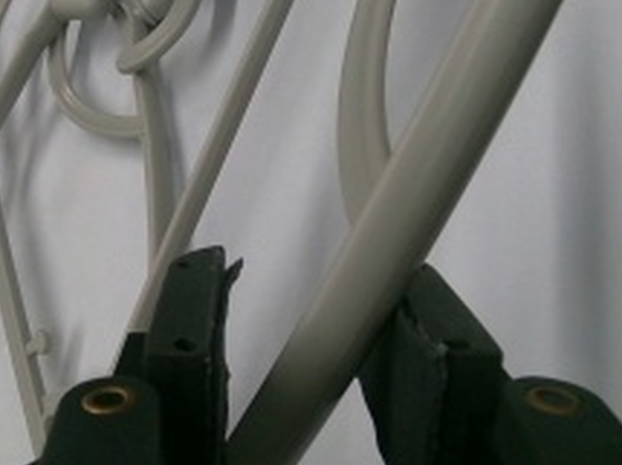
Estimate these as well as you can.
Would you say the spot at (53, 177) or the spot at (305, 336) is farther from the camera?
the spot at (53, 177)
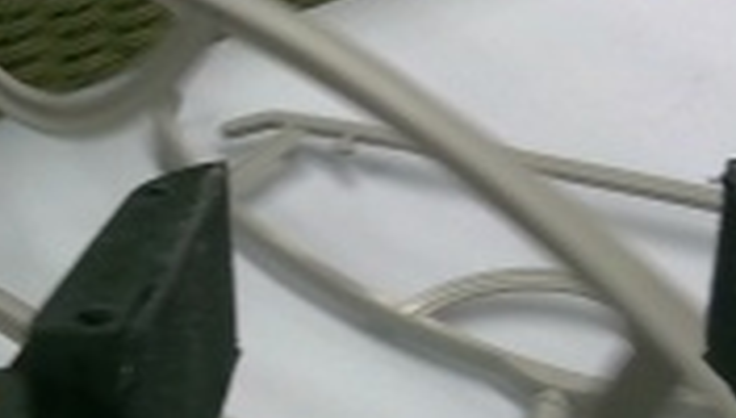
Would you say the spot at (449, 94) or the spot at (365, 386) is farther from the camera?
the spot at (449, 94)
